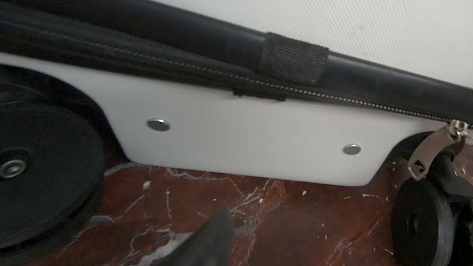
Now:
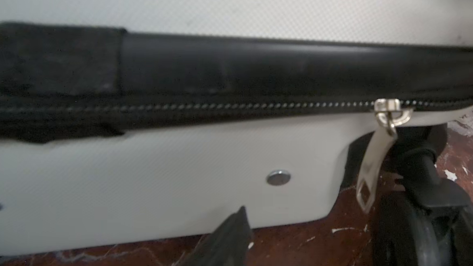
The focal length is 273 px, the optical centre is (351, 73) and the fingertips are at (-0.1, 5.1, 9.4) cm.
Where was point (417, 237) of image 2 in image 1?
[439, 214]
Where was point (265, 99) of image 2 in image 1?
[391, 105]
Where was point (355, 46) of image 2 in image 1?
[453, 86]
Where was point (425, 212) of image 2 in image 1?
[445, 196]
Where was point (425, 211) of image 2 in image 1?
[445, 196]
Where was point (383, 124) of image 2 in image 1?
[450, 129]
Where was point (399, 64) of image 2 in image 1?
out of view
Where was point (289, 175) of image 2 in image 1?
[359, 149]
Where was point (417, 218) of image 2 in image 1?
[439, 200]
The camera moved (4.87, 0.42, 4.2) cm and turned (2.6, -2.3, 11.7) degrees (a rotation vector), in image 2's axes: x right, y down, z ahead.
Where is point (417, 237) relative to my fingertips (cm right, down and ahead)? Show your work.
In image 1: (439, 214)
Lens distortion: small
Without the rotation = (439, 214) rotated by (-2.6, 2.3, -11.7) degrees = (483, 209)
Parallax in x = 483 - 417 = 66 px
Pixels from centre = 483 - 351 = 132 px
Depth = (focal length * move right - pixels from centre * move ahead) / parallax = (273 * 4.87 - 132 * 4.2) / 66 = (1329.51 - 554.4) / 66 = 775.11 / 66 = 11.7 cm
Right of the camera: about 2.9 cm
Down from the camera: about 6.6 cm
From the fingertips = (right, down, depth) - fingertips = (2.9, 6.6, 11.7) - (-0.1, 5.1, 9.4) = (3.0, 1.5, 2.3) cm
Between the fingers? no
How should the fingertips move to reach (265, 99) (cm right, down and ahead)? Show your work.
In image 1: (391, 105)
Lens distortion: small
Without the rotation = (391, 105) rotated by (-2.6, 2.3, -11.7) degrees = (409, 108)
Parallax in x = 409 - 265 = 144 px
Pixels from centre = 409 - 351 = 58 px
Depth = (focal length * move right - pixels from centre * move ahead) / parallax = (273 * 4.87 - 58 * 4.2) / 144 = (1329.51 - 243.6) / 144 = 1085.91 / 144 = 7.5 cm
Right of the camera = (x - centre x) * depth / focal length = (265 - 351) * 7.5 / 273 = -2.4 cm
Down from the camera = (y - centre y) * depth / focal length = (99 - 73) * 7.5 / 273 = 0.7 cm
From the fingertips = (right, down, depth) - fingertips = (-2.4, 0.7, 7.5) - (-0.1, 5.1, 9.4) = (-2.3, -4.4, -1.9) cm
Between the fingers? no
